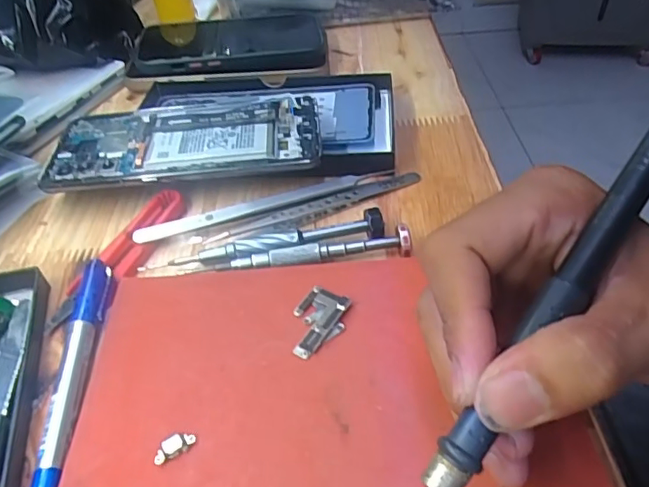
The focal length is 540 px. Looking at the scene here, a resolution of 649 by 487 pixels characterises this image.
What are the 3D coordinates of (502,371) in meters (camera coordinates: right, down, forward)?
(0.049, 0.035, 0.147)

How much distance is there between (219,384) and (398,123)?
0.223 m

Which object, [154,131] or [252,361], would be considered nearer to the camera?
[252,361]

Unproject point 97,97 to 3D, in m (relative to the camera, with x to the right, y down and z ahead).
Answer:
(-0.172, -0.111, 0.405)

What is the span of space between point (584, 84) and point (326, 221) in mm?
1591

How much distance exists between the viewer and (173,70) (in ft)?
1.337

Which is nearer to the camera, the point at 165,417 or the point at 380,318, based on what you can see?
the point at 165,417

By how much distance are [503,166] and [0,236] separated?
63.32 inches

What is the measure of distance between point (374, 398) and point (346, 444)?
0.022 m

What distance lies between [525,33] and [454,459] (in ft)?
5.408

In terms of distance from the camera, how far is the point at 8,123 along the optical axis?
1.011ft

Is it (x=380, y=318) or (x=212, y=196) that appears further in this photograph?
(x=212, y=196)

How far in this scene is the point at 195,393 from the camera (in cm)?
22.1

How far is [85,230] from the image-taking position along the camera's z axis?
309 millimetres

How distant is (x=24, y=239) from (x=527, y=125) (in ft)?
5.143

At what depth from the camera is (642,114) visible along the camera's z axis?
1617mm

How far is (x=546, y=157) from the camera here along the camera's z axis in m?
1.679

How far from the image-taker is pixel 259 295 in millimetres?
257

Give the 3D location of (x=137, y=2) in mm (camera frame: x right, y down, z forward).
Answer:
(-188, -243, 541)

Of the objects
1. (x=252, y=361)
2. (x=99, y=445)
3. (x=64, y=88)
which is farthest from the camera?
(x=64, y=88)

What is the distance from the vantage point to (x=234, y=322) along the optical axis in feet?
0.804

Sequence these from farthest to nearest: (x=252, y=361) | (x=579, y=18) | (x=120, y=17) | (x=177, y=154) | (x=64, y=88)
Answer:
(x=579, y=18), (x=120, y=17), (x=64, y=88), (x=177, y=154), (x=252, y=361)

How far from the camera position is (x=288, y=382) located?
0.223 meters
